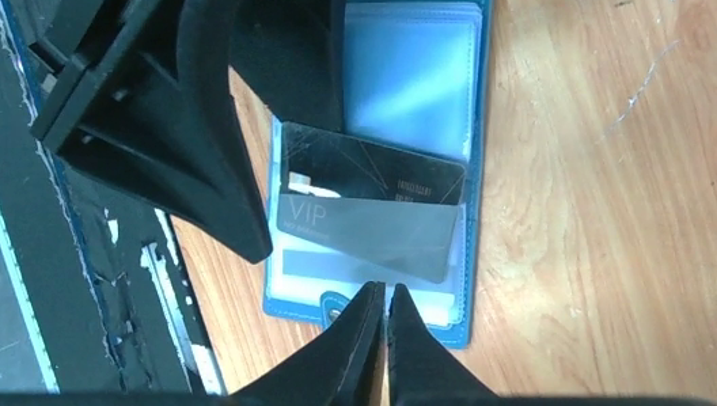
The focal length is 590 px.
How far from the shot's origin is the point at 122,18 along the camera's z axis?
179 millimetres

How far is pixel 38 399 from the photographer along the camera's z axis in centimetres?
3.5

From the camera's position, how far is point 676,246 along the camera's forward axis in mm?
214

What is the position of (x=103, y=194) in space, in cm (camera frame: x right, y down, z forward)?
(-14.1, -0.4, 33.8)

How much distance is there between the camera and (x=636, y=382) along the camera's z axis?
22.5 cm

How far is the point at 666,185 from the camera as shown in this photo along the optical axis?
0.215 m

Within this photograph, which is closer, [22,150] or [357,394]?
[357,394]

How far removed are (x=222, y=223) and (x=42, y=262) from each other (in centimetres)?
20.2

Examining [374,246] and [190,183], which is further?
[374,246]

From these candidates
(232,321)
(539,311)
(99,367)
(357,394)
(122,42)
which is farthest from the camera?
(99,367)

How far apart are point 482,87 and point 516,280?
0.082 meters

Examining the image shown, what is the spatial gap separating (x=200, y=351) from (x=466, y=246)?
6.48 inches

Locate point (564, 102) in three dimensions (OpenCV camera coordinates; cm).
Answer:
(8.2, -4.0, 22.8)

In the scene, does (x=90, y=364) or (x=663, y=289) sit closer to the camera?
(x=663, y=289)

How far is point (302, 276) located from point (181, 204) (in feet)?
0.255

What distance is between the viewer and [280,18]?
0.232m

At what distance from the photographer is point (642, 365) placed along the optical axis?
223 mm

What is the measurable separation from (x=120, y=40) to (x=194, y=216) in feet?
0.258

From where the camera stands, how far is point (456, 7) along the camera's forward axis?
0.764 ft

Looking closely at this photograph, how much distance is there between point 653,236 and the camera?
0.714 ft

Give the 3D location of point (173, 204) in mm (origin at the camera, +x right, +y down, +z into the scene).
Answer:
(-65, 1, 213)

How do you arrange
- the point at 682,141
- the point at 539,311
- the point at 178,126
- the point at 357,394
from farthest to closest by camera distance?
1. the point at 539,311
2. the point at 682,141
3. the point at 178,126
4. the point at 357,394

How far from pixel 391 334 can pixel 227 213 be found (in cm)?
11.8
